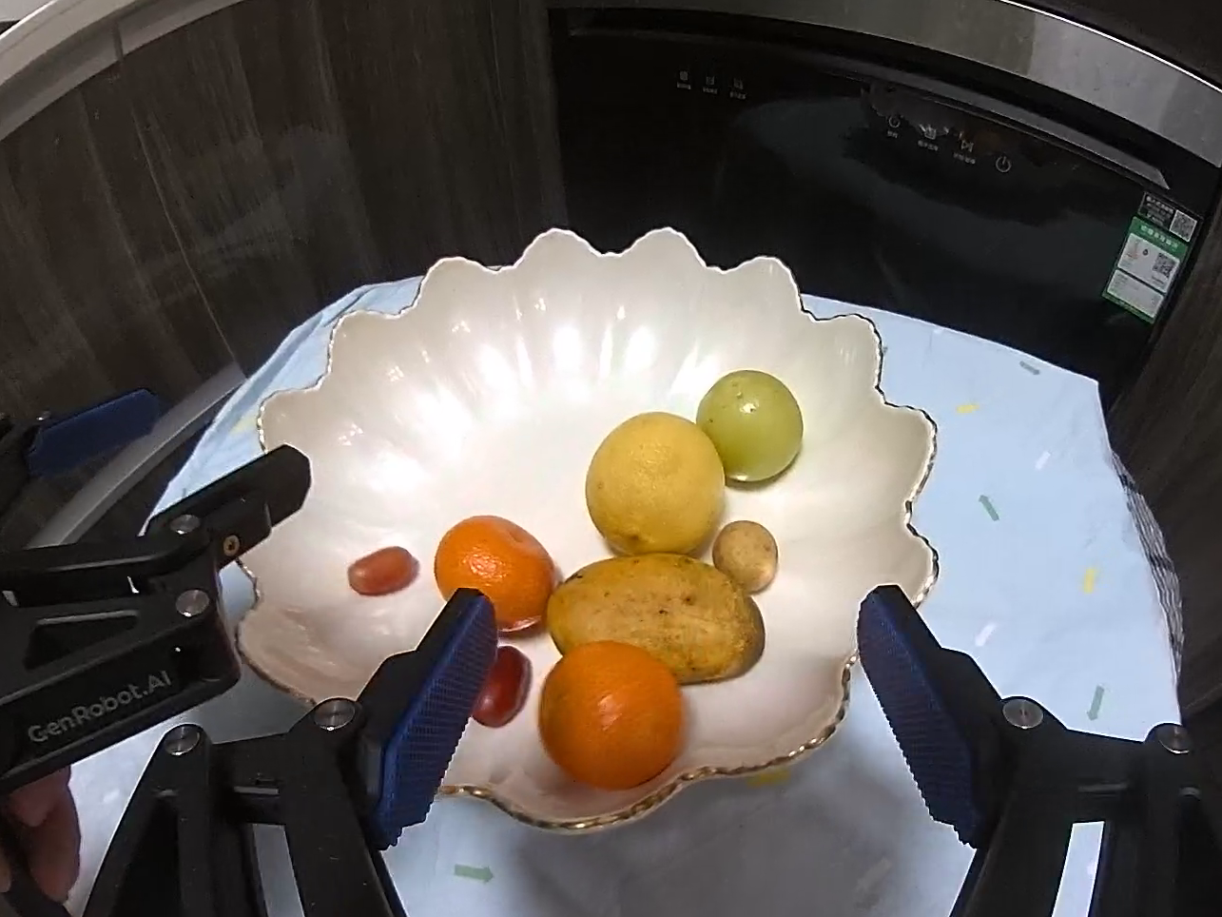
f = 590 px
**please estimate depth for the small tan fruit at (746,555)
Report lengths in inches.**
8.6 in.

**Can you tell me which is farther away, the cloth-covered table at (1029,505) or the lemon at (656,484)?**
The cloth-covered table.

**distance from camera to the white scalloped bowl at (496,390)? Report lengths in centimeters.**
29.9 cm.

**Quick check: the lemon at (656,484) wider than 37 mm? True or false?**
True.

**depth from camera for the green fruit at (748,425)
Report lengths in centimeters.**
24.1 cm.

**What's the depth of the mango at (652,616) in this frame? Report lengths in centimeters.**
18.8 cm.

